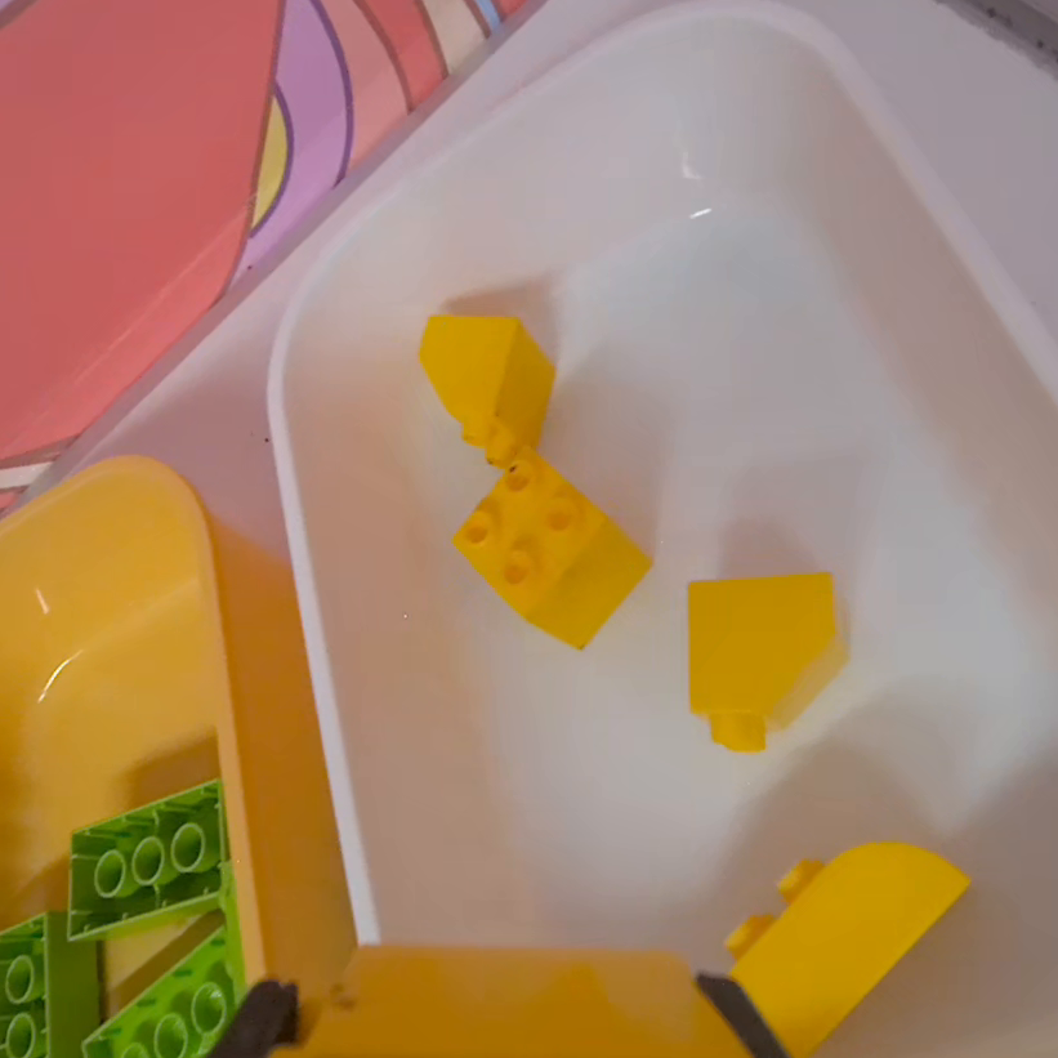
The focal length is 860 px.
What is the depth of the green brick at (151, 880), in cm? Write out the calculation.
Physical size ≈ 3.4 cm
Opposite edges: (132, 810), (163, 920)
Size in pixels = sqrt((163 - 132)^2 + (920 - 810)^2) = 114 px
Depth = focal length * physical size / size in pixels = 860 * 3.4 / 114 = 25.6 cm
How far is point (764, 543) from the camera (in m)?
0.232
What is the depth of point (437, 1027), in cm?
8.2
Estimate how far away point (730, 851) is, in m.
0.213
